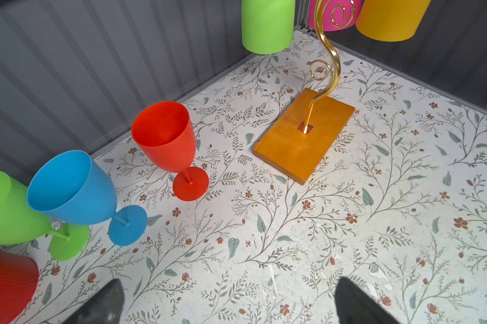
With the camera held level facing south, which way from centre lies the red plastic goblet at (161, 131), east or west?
east
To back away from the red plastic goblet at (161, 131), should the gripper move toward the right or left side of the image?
right
